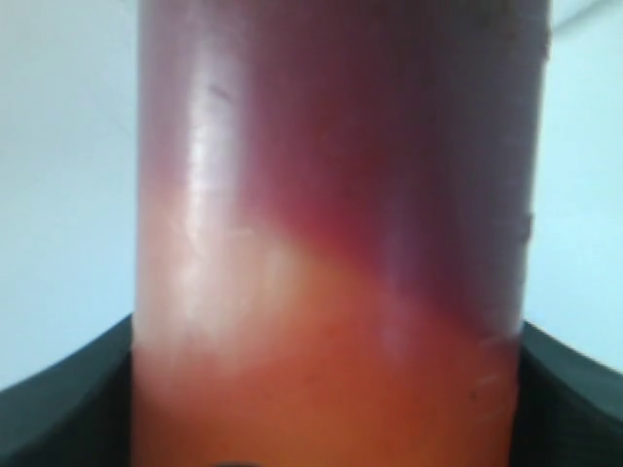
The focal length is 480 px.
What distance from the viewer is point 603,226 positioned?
0.32 m

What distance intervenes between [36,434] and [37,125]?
292 millimetres

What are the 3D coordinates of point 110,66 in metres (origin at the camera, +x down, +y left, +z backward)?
(-0.096, 0.132, -0.320)

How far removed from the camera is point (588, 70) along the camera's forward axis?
0.791ft

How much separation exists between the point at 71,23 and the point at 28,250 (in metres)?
0.15

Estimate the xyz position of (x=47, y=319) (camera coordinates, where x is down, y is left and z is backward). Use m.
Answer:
(0.071, 0.173, -0.319)

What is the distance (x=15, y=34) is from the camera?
30.4 cm

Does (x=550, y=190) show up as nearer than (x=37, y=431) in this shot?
No

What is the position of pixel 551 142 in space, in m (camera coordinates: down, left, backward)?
(-0.043, -0.148, -0.297)

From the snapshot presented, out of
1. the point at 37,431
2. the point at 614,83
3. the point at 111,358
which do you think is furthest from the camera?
the point at 614,83

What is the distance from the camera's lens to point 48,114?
1.018ft

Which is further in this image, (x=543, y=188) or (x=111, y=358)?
(x=543, y=188)

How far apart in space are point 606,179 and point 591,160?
0.054ft

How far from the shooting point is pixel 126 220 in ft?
1.06

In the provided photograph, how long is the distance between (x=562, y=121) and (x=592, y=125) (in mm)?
16

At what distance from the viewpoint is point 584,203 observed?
0.32 m

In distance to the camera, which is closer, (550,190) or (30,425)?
(30,425)

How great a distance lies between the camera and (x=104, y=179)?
31.9cm

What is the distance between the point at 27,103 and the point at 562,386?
13.06 inches

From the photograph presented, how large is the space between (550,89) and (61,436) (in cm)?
27.7

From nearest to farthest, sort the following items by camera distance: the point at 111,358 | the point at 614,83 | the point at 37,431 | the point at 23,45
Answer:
the point at 37,431 < the point at 111,358 < the point at 614,83 < the point at 23,45

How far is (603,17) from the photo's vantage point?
0.21 meters

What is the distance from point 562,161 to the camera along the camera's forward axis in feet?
0.99
